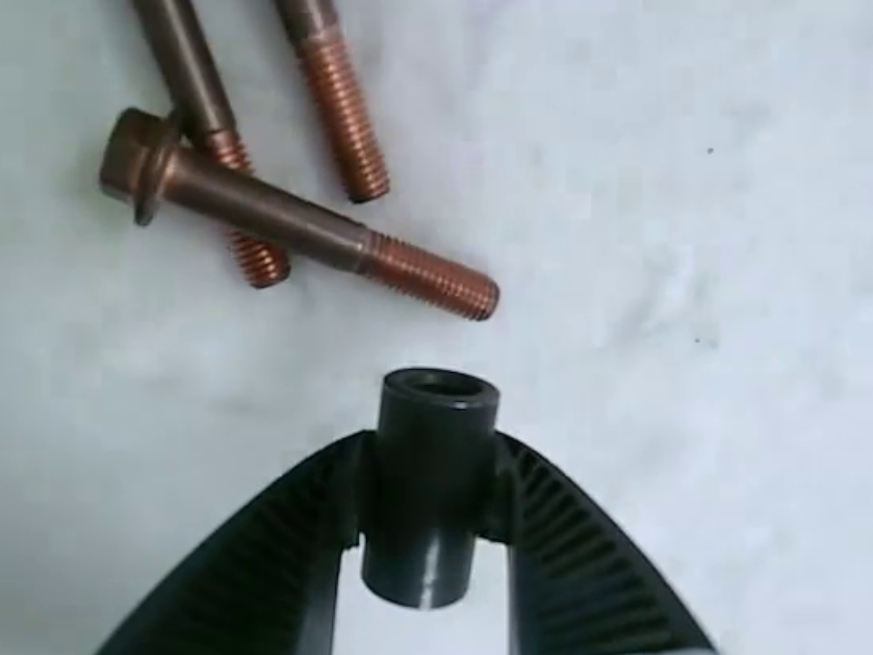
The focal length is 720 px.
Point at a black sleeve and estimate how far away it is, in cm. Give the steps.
Pixel: (434, 446)
Endpoints: (408, 605), (448, 370)
Span in the image = √((448 − 408)² + (605 − 370)²) = 238 px
Real span ≈ 4.1 cm
Distance = focal length × real span ÷ span in the image = 720 × 4.1 ÷ 238 = 12.4 cm
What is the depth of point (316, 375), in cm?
15.6
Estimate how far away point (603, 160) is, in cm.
14.4
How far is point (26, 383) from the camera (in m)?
0.155
